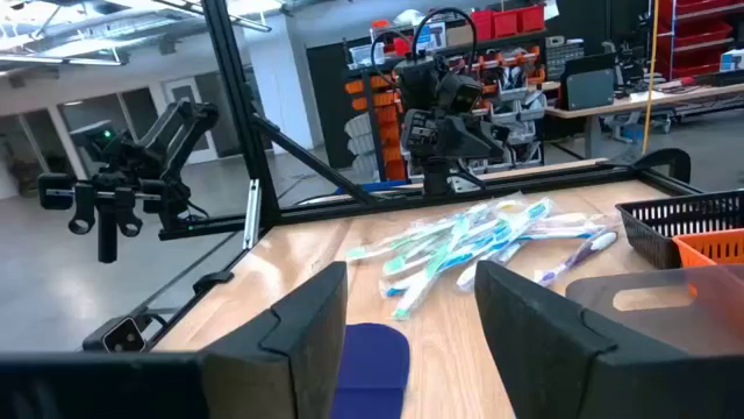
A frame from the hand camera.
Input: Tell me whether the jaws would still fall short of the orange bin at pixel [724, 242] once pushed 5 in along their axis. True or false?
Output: true
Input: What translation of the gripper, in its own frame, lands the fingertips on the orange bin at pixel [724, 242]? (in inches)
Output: right by 12.7 in; down by 3.8 in; forward by 8.9 in
